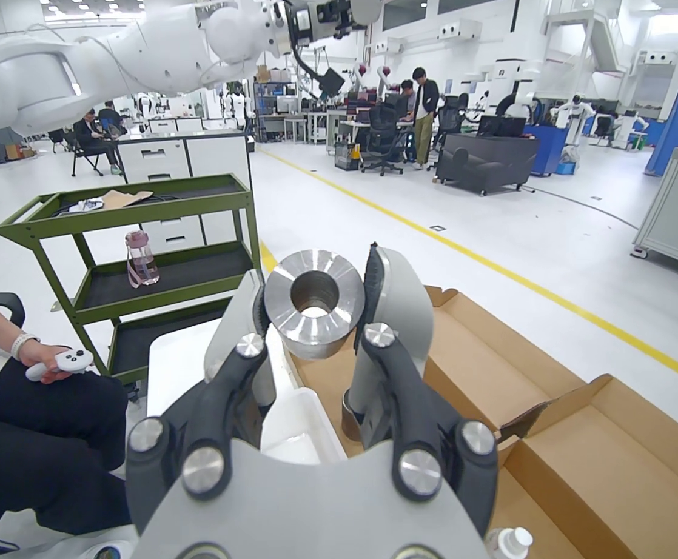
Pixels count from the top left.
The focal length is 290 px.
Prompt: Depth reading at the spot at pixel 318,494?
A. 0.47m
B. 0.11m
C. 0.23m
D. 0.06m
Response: D. 0.06m

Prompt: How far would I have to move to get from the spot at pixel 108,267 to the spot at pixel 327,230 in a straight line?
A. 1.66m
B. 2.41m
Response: A. 1.66m

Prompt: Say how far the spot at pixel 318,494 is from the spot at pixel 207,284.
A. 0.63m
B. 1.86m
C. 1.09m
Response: C. 1.09m

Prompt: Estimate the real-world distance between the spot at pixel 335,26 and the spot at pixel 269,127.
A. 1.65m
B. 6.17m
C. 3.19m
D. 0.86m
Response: B. 6.17m

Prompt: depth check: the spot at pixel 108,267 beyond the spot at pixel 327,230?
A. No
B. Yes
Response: A. No

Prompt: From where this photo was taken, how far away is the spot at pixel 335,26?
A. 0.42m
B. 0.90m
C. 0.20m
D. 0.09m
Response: A. 0.42m

